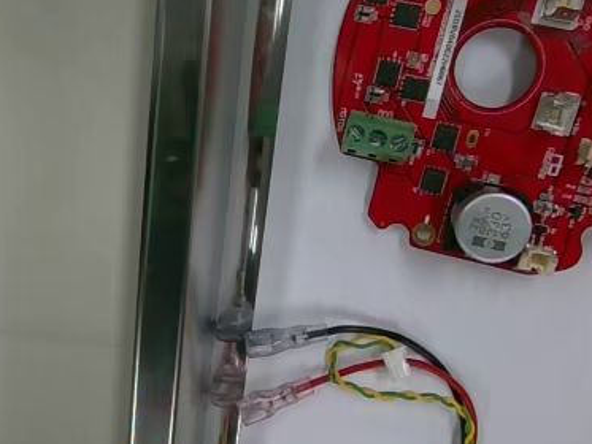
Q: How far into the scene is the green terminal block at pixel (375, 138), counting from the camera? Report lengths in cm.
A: 15.3 centimeters
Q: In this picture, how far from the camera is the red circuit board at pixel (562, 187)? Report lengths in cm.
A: 14.5 centimeters
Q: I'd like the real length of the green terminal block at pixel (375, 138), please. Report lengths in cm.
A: 1.6 centimeters
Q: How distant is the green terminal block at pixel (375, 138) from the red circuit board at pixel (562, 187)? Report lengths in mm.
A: 45 millimeters
